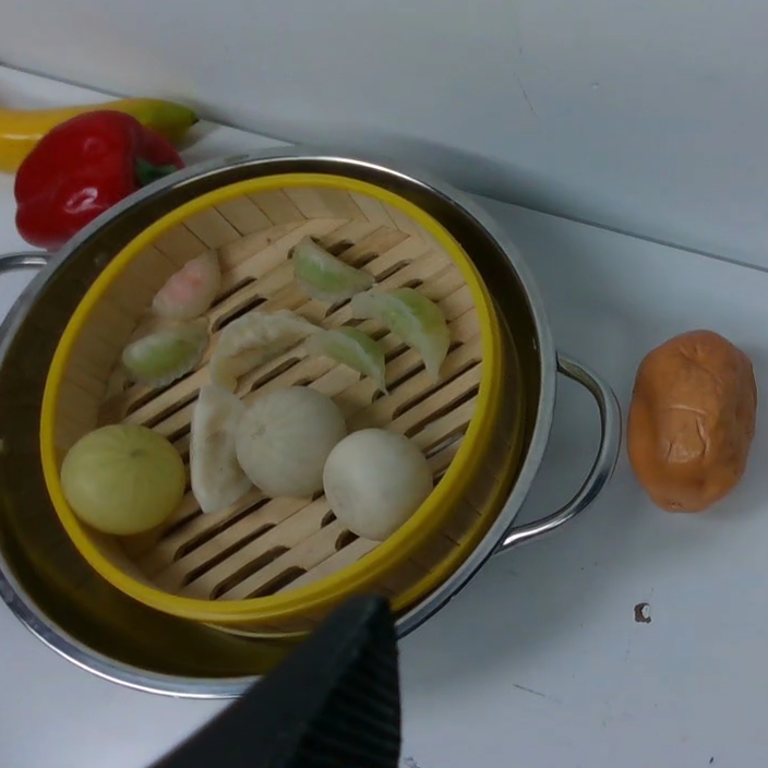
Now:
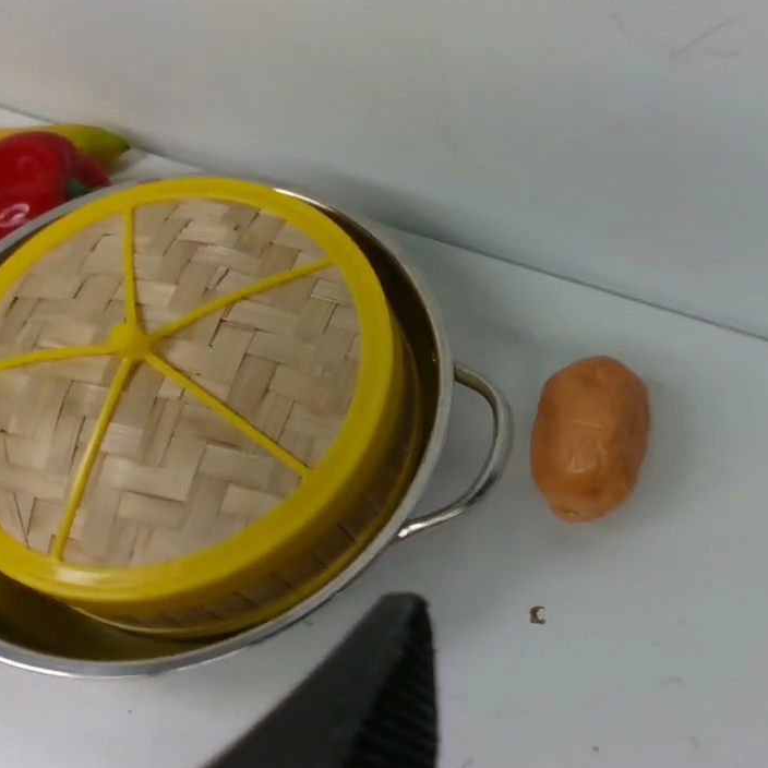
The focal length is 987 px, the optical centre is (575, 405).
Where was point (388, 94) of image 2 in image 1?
[478, 58]
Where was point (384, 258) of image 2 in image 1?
[478, 237]
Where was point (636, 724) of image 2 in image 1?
[756, 729]
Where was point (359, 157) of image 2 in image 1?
[446, 124]
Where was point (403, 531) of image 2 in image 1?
[509, 538]
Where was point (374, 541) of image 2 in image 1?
[479, 546]
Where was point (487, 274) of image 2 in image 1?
[582, 243]
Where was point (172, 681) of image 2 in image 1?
hidden
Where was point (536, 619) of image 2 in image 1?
[641, 617]
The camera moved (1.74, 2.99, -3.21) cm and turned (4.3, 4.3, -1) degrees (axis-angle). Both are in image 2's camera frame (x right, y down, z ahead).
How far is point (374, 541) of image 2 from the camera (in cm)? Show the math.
Match in image 1: (479, 546)
Lens distortion: small
Corrected for the turn = (479, 546) rotated by (-4.3, -4.3, 1) degrees = (398, 622)
Parallax in y = 622 − 541 = 81 px
Pixels from centre = 622 − 405 = 217 px
Depth = (focal length × move down − pixels from centre × move ahead) / parallax = (987 × 2.99 − 217 × (-3.21)) / 81 = (2951.13 − (-696.57)) / 81 = 3647.7 / 81 = 45.0 cm
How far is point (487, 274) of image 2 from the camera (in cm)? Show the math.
Match in image 1: (582, 243)
Lens distortion: small
Corrected for the turn = (582, 243) rotated by (-4.3, -4.3, 1) degrees = (510, 318)
Parallax in y = 318 − 274 = 44 px
Pixels from centre = 318 − 405 = -87 px
Depth = (focal length × move down − pixels from centre × move ahead) / parallax = (987 × 2.99 − (-87) × (-3.21)) / 44 = (2951.13 − 279.27) / 44 = 2671.86 / 44 = 60.7 cm
